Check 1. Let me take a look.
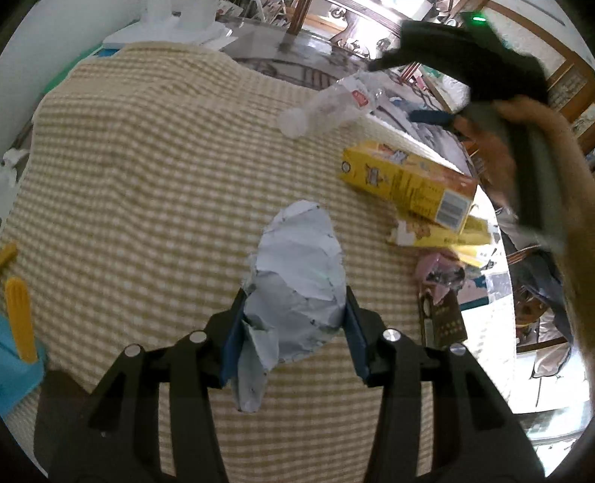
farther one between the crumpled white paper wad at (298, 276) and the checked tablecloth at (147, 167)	checked tablecloth
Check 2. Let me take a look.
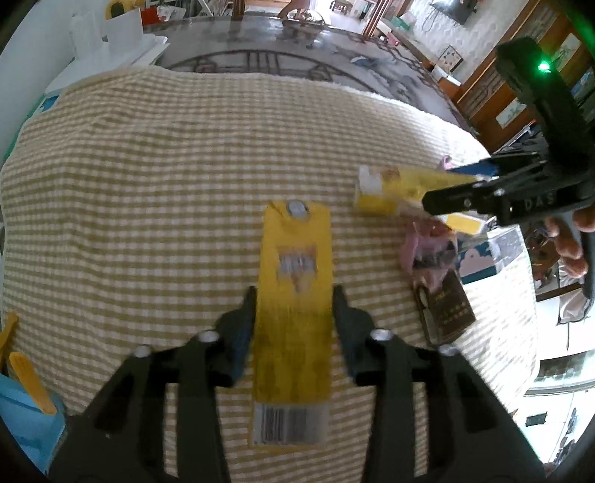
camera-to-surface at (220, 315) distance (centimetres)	15
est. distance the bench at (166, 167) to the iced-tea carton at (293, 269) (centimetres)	15
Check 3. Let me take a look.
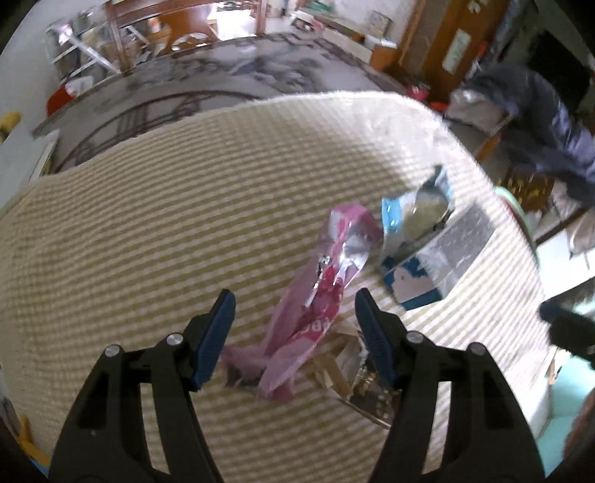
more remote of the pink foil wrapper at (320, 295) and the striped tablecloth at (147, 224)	striped tablecloth
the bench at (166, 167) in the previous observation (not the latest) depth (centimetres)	17
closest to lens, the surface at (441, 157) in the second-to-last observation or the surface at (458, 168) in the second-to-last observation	surface at (458, 168) in the second-to-last observation
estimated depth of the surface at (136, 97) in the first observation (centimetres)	15
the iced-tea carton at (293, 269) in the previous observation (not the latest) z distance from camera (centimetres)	11
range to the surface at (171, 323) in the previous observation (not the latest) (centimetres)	14
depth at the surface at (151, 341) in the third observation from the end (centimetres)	12
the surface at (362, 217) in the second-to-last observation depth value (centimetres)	20
